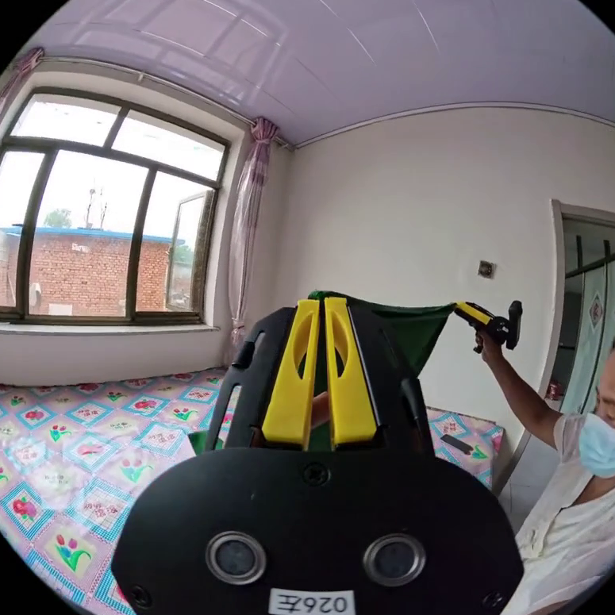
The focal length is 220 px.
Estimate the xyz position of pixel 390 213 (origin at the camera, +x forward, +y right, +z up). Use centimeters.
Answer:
(159.3, 64.0, 73.5)

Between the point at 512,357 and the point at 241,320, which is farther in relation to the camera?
the point at 241,320

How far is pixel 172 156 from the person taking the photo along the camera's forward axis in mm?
1605

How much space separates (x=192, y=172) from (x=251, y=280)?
1.236 meters

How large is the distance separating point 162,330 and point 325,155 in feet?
7.276

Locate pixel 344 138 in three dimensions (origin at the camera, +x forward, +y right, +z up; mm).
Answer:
(1839, 346, 1683)

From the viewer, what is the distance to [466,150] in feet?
3.858

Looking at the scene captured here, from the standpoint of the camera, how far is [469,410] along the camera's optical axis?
4.021 feet

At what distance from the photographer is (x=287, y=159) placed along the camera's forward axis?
220.5 centimetres

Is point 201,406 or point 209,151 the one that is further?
point 209,151

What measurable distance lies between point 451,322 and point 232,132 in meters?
2.629

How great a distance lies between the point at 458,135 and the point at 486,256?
103.5cm

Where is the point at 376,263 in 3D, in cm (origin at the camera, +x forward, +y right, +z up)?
(167.3, 53.5, 33.9)

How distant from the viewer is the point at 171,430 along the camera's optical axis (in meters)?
1.017

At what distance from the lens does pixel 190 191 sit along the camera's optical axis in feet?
6.031

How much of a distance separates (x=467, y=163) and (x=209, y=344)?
2585 mm

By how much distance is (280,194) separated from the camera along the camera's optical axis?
7.232 feet

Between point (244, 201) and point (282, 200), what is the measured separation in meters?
0.519

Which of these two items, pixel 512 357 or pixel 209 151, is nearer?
pixel 512 357

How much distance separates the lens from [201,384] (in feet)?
5.411

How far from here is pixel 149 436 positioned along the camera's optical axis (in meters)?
0.913
